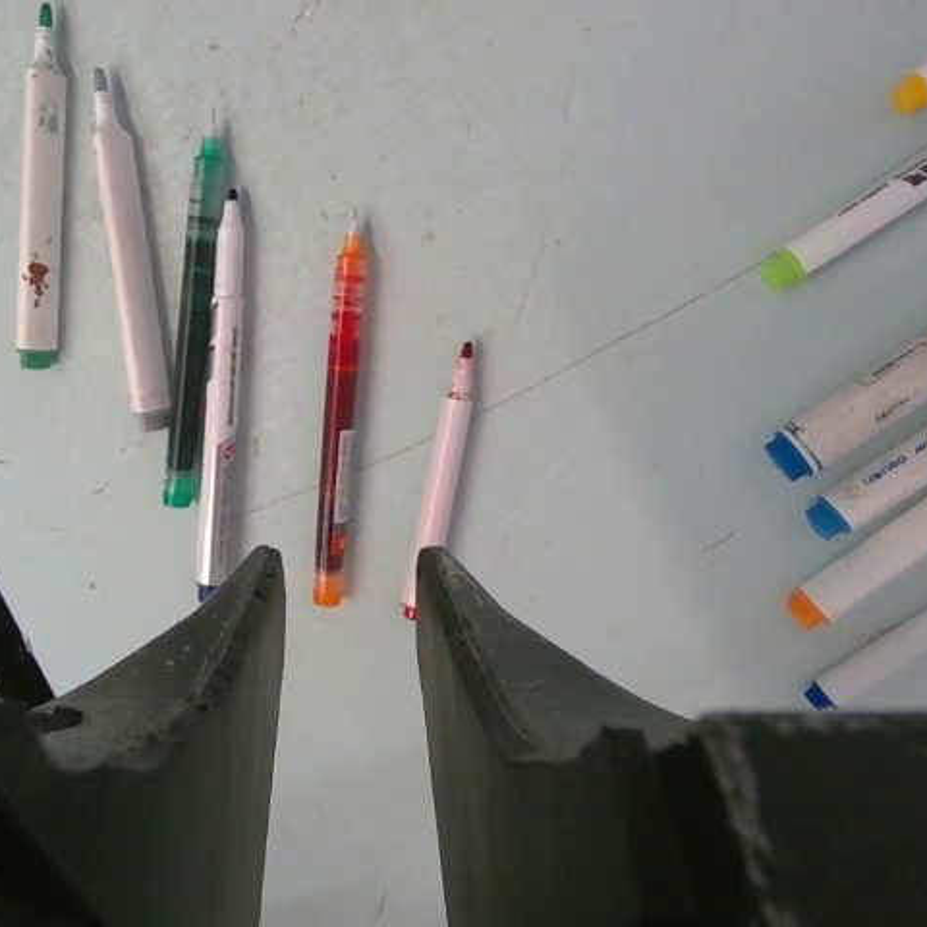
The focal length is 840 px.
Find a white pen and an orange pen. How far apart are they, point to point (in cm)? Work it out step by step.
White pen: pixel (221, 416), depth: about 26.2 cm
Orange pen: pixel (352, 259), depth: about 24.7 cm
Difference across the image: about 6.1 cm
Depth difference = 26.2 - 24.7 = 1.5 cm
Distance = sqrt(difference across the image^2 + depth difference^2) = sqrt(6.1^2 + 1.5^2) = 6.3 cm
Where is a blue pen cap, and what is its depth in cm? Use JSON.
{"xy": [785, 452], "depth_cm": 22.7}
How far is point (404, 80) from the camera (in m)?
0.24
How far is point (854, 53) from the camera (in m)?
0.22
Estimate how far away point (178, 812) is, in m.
0.07
